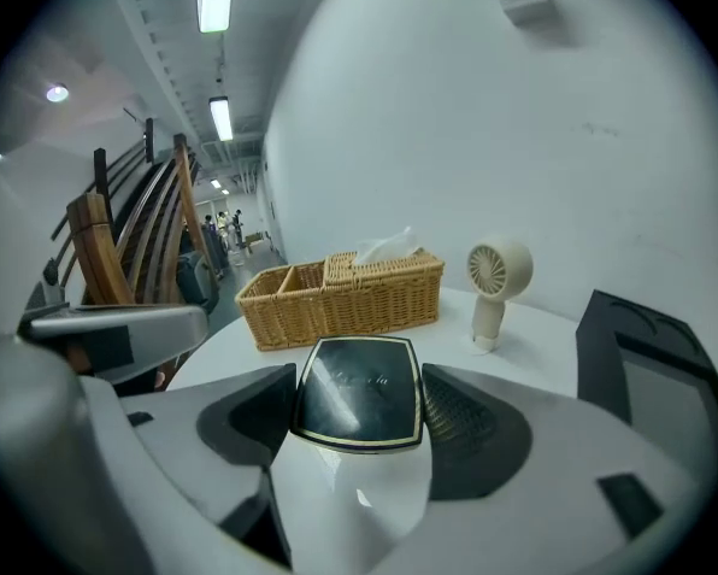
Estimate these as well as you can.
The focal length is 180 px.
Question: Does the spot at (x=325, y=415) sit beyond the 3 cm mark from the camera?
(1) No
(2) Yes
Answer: (2) Yes

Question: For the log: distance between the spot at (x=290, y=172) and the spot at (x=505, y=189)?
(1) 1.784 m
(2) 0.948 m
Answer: (1) 1.784 m

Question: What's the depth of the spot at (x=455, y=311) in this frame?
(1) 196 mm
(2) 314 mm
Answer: (2) 314 mm

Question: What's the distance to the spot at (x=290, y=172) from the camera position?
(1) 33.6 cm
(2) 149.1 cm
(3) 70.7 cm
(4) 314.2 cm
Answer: (2) 149.1 cm

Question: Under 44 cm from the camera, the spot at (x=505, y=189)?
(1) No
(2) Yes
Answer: (2) Yes

